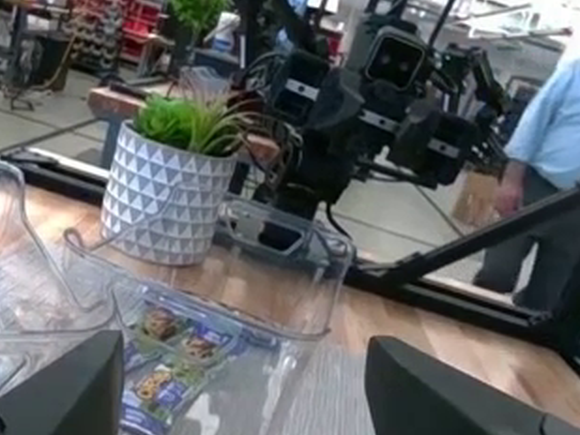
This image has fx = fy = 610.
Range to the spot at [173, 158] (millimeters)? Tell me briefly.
Maybe 609 mm.

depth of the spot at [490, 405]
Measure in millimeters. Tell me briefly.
Roughly 80 mm.

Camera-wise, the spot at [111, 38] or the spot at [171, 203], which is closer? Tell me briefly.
Looks like the spot at [171, 203].

